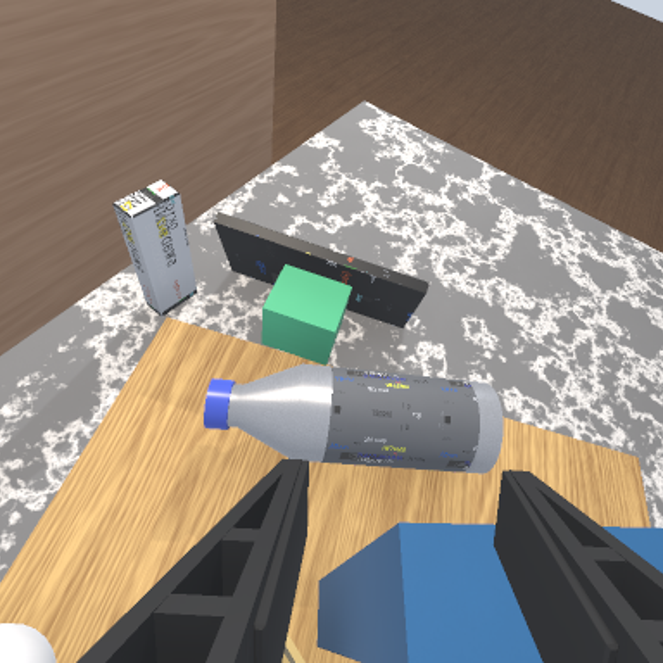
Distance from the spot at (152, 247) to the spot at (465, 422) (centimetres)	22.1
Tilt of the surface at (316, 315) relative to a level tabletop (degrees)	1
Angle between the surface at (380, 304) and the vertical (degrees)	17
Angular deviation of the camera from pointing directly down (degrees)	35
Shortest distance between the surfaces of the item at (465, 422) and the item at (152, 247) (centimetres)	8.2
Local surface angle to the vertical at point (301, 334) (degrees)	0
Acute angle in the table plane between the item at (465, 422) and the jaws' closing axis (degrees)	2
